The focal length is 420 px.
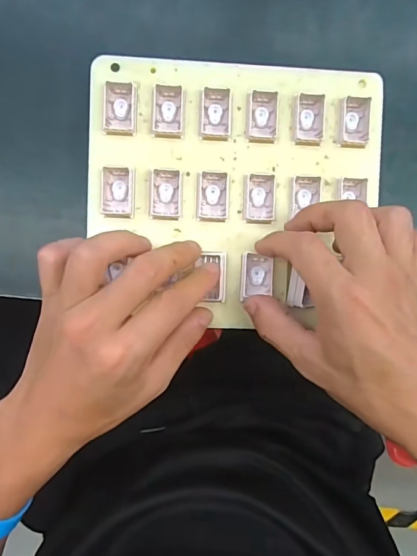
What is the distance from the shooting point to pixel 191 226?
284 mm

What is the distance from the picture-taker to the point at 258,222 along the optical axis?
0.942 feet

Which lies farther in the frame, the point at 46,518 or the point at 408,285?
the point at 46,518

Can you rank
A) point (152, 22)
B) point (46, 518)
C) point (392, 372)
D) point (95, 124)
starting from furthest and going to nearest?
point (46, 518) > point (152, 22) > point (95, 124) > point (392, 372)

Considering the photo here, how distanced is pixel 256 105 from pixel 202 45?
0.065 metres

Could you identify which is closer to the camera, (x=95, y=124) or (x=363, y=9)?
(x=95, y=124)

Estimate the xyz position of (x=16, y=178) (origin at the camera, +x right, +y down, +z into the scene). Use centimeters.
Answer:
(-13.7, -7.1, 30.0)

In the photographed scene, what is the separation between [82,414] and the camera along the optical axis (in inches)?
8.91

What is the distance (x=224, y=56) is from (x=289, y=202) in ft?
0.396

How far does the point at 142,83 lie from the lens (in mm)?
283

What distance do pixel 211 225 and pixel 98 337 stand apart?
0.114m

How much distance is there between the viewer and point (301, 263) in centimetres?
23.4

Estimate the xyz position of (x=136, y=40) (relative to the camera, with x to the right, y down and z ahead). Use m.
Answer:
(-0.052, -0.171, 0.306)

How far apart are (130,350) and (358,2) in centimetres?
31.0

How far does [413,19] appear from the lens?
323mm

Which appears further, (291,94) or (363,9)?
(363,9)

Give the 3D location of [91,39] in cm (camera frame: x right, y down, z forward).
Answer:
(-8.3, -16.9, 30.2)

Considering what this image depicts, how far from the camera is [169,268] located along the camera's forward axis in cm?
23.5

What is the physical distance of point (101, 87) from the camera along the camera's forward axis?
278 mm

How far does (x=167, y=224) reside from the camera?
0.284 metres

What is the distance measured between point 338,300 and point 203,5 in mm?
241

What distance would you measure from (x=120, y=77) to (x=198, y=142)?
2.63 inches

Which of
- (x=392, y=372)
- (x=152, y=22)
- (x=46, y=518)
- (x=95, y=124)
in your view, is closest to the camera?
(x=392, y=372)
